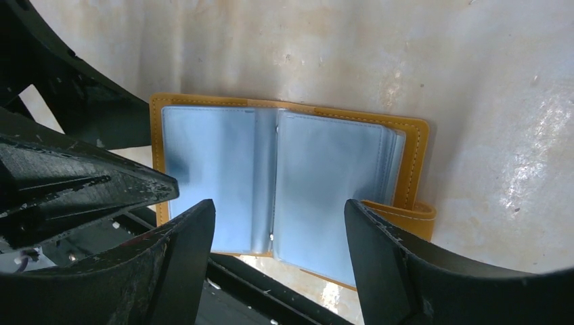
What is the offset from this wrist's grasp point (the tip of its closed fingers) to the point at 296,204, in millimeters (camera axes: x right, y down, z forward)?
(9, 2, 19)

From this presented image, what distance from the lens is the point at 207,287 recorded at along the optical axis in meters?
0.244

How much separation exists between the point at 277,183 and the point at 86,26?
214 millimetres

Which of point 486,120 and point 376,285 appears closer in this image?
point 376,285

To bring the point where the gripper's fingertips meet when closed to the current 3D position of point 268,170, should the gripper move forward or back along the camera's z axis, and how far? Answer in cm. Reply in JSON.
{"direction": "forward", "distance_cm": 2.1}

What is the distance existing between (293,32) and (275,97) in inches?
1.46

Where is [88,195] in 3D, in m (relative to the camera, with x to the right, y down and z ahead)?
(-0.102, 0.016, 0.148)

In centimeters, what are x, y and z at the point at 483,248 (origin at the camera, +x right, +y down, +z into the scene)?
(9.5, 4.0, 14.0)

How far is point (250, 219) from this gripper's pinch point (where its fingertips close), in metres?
0.038

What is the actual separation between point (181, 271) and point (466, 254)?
0.133 meters

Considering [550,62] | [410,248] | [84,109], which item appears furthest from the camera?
[84,109]

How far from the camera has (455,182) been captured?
0.139 metres

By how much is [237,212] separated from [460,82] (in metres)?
0.136

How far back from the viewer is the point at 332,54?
0.499 feet

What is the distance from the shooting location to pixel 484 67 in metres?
0.124

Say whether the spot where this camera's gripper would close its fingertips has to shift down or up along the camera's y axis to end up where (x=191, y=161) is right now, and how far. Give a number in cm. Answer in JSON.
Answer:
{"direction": "up", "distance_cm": 2.2}

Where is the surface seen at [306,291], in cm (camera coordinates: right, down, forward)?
(1.3, 8.6, 19.7)

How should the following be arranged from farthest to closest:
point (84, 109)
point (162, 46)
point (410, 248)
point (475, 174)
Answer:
point (162, 46) > point (84, 109) > point (475, 174) > point (410, 248)

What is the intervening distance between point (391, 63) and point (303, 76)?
0.047 meters

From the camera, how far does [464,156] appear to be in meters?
0.135

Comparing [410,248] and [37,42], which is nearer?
[410,248]

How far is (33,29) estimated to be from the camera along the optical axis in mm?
159

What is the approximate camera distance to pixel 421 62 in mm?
134

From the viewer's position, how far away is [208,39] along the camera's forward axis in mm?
186

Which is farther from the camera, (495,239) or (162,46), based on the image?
(162,46)

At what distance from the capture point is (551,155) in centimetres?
12.0
